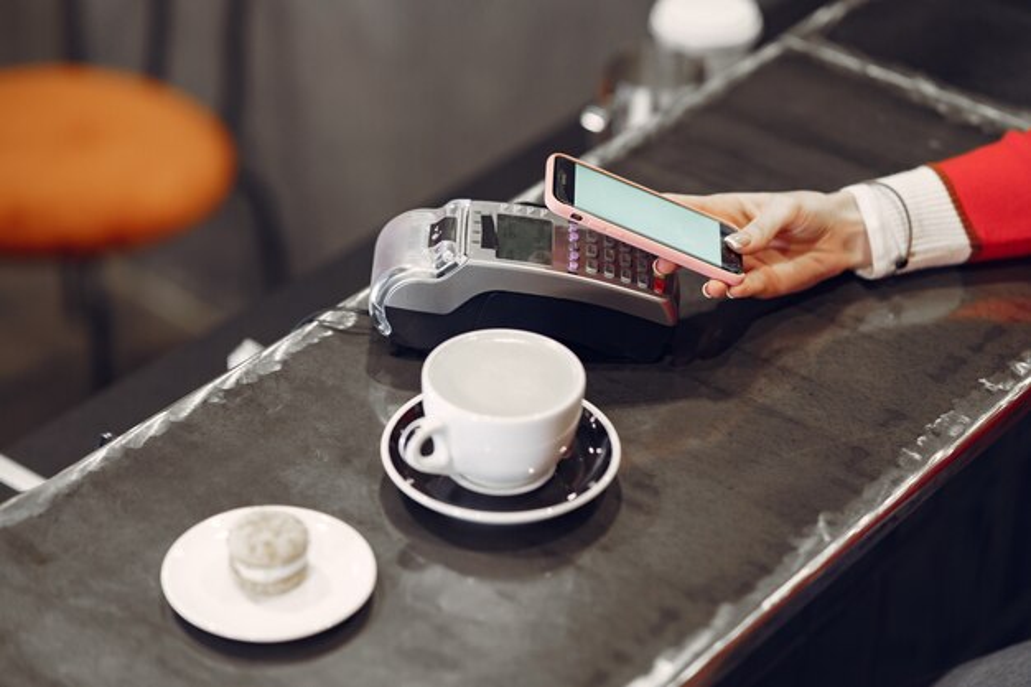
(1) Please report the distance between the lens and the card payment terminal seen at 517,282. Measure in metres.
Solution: 1.46
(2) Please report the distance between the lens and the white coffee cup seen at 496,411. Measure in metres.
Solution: 1.35
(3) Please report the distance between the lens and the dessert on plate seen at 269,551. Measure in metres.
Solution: 1.30
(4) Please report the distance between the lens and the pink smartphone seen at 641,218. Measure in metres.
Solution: 1.48
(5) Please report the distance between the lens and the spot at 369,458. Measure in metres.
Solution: 1.43
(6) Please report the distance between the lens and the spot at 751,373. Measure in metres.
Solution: 1.52
